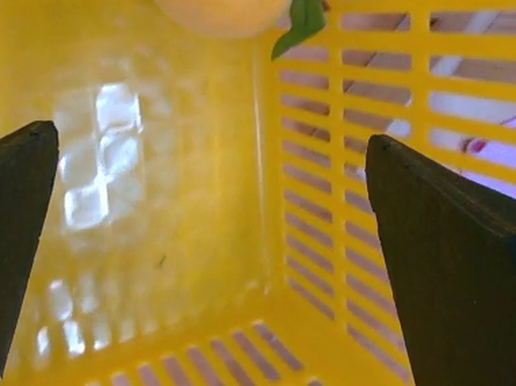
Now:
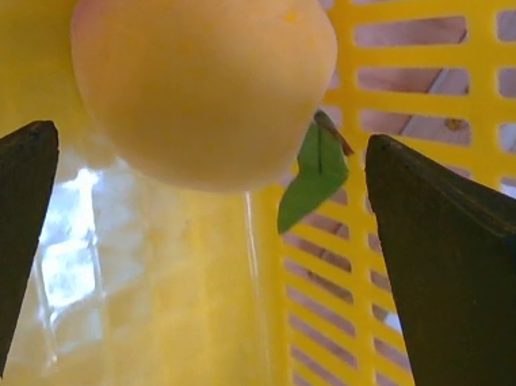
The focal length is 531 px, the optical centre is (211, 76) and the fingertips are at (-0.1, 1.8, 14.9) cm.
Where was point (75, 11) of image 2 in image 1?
out of view
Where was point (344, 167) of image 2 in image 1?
[323, 18]
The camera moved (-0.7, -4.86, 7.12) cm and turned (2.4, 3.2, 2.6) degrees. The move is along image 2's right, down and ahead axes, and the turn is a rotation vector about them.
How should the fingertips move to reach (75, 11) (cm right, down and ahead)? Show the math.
In image 1: out of view, so can't triangulate
Depth: about 18.0 cm
Right of the camera = (x - centre x) * depth / focal length = (75 - 211) * 18.0 / 531 = -4.6 cm
Down from the camera = (y - centre y) * depth / focal length = (11 - 76) * 18.0 / 531 = -2.2 cm
From the fingertips = (right, down, depth) - fingertips = (-4.6, -2.2, 18.0) - (-0.1, 1.8, 14.9) = (-4.5, -4.0, 3.1) cm
Is that point where the fingertips would close? no
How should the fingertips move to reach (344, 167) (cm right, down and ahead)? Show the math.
In image 1: (323, 18)
Lens distortion: small
Without the rotation = (323, 18) rotated by (-2.4, -3.2, -2.6) degrees = (290, 37)
Parallax in y = 37 - 167 = -130 px
Pixels from centre = 37 - 76 = -39 px
Depth = (focal length * move down - pixels from centre * move ahead) / parallax = (531 * (-4.86) - (-39) * 7.12) / (-130) = (-2580.66 - (-277.68)) / (-130) = -2302.98 / (-130) = 17.7 cm
Right of the camera = (x - centre x) * depth / focal length = (344 - 211) * 17.7 / 531 = 4.4 cm
Down from the camera = (y - centre y) * depth / focal length = (167 - 76) * 17.7 / 531 = 3.0 cm
From the fingertips = (right, down, depth) - fingertips = (4.4, 3.0, 17.7) - (-0.1, 1.8, 14.9) = (4.5, 1.2, 2.8) cm
Is that point where the fingertips would close? no
